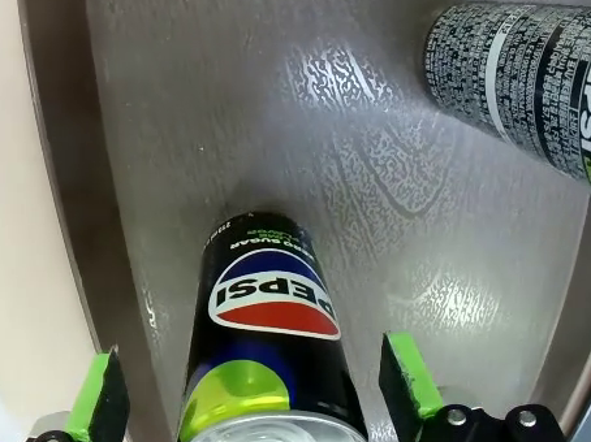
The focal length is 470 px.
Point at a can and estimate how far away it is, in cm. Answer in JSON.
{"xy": [274, 434], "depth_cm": 10.6}
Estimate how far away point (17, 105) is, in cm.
18.7
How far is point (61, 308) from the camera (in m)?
0.229
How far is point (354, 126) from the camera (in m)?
0.194
